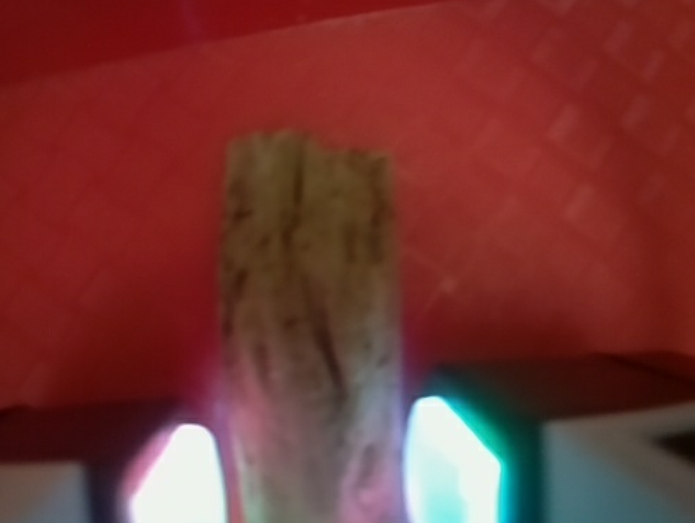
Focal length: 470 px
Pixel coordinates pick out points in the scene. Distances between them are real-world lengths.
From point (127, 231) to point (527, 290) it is 6.1 cm.
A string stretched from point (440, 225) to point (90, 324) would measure 5.4 cm.
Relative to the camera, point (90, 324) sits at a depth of 6.6 cm.
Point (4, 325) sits 6.5 cm from the camera.
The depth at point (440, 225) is 7.0 cm.
